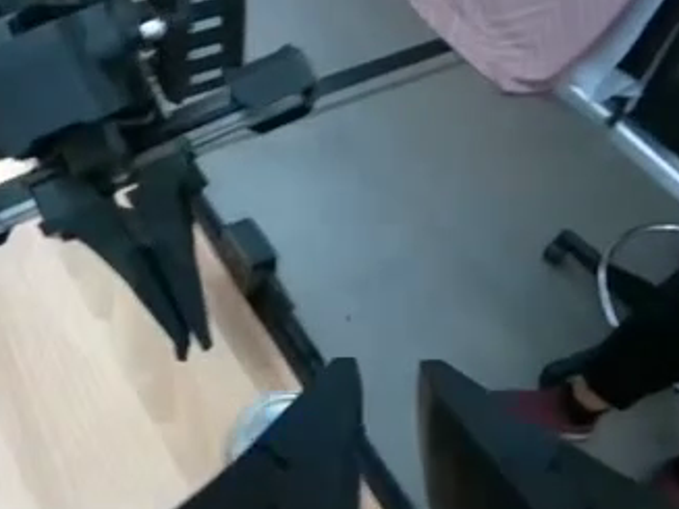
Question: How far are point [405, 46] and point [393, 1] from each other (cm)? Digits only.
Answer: 28

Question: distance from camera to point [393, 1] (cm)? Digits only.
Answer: 237

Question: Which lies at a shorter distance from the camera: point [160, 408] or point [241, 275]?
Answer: point [160, 408]

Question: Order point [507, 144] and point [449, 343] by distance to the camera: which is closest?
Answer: point [449, 343]

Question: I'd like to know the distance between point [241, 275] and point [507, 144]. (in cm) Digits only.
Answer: 157

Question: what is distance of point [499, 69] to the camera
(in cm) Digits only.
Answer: 208

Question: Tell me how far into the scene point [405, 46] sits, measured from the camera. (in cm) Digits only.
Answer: 220

